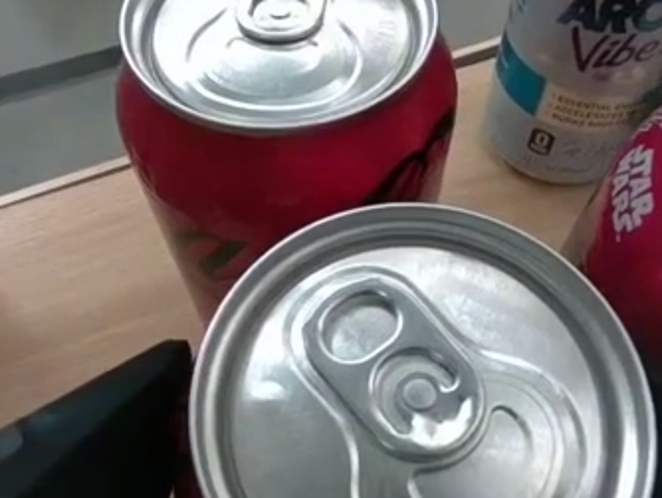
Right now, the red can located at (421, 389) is 1.4in from the gripper tips.
